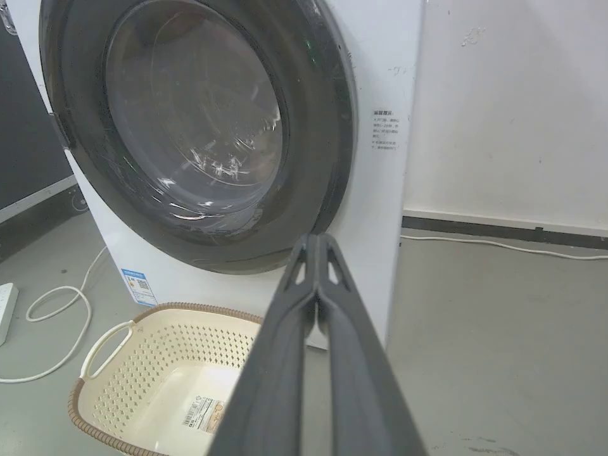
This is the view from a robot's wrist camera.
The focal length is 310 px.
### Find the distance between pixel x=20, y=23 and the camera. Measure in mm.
Maybe 450 mm.

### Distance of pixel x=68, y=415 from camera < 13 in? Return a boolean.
False

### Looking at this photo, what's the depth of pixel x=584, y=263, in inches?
That's 32.4 in.

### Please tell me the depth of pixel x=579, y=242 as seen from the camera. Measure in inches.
It's 33.9 in away.

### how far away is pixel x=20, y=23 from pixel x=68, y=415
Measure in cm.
It comes to 68.4 cm.

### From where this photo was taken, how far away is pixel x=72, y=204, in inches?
About 50.1 in from the camera.

